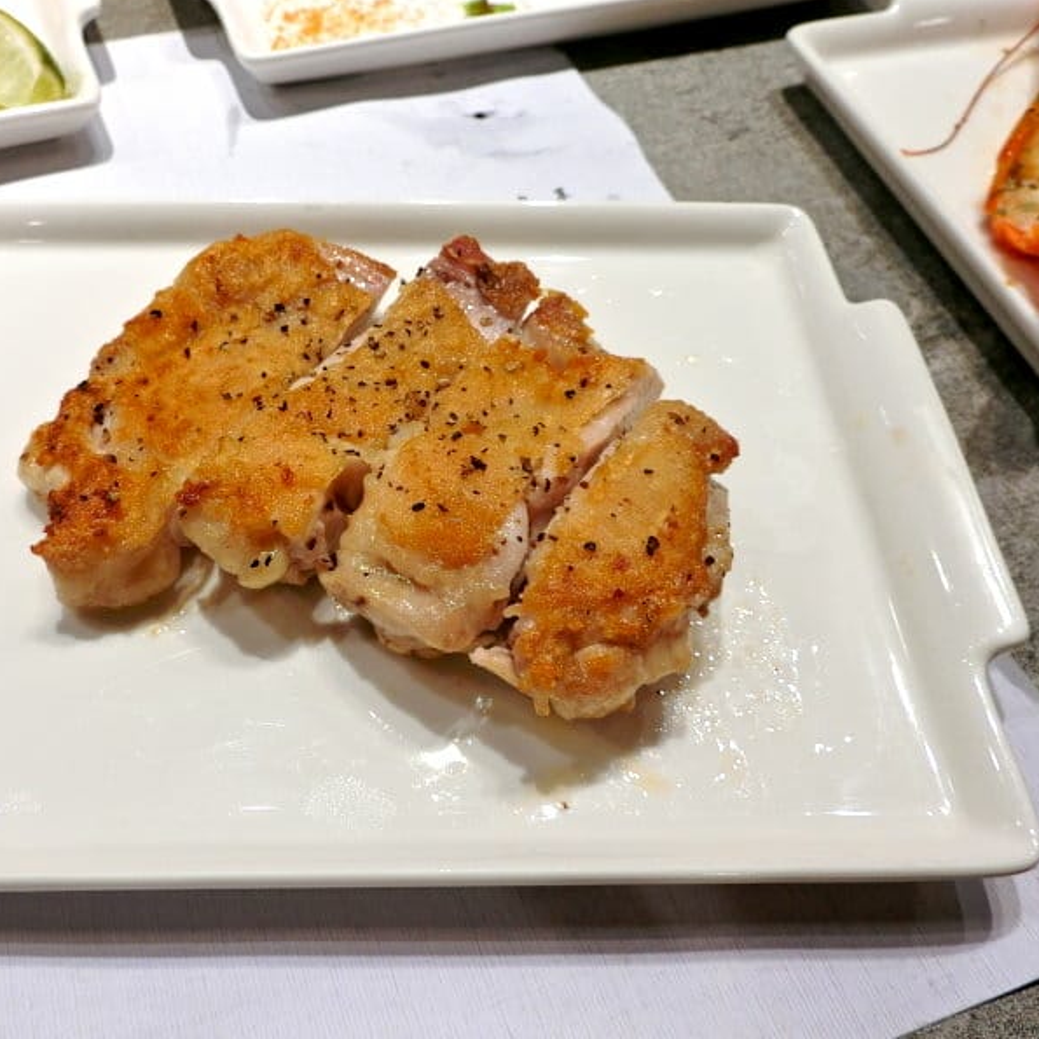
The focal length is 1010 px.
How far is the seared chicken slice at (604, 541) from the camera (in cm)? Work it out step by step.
Edge pixels: (711, 417), (544, 713)
Actual size ~ 7.6 cm
Size in the image = sqrt((711 - 544)**2 + (713 - 417)**2) = 340 px
Depth = focal length * actual size / size in the image = 1010 * 7.6 / 340 = 22.6 cm
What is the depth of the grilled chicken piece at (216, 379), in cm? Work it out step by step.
Edge pixels: (323, 242), (62, 602)
Actual size ~ 11.2 cm
Size in the image = sqrt((323 - 62)**2 + (602 - 242)**2) = 445 px
Depth = focal length * actual size / size in the image = 1010 * 11.2 / 445 = 25.4 cm
